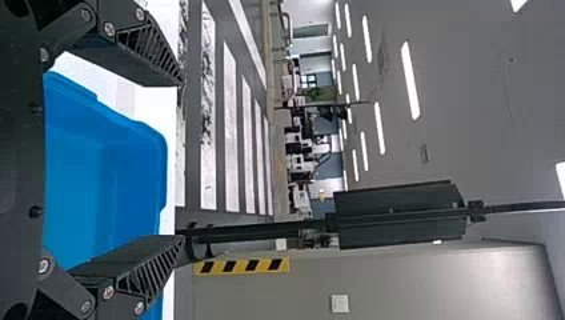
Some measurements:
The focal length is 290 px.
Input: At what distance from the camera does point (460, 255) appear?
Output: 2.18 m
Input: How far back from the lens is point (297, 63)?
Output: 7.88 m
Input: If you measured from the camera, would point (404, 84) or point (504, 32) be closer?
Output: point (504, 32)
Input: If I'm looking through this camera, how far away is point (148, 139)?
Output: 0.46 m
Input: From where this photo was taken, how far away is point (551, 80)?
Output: 1.98 m
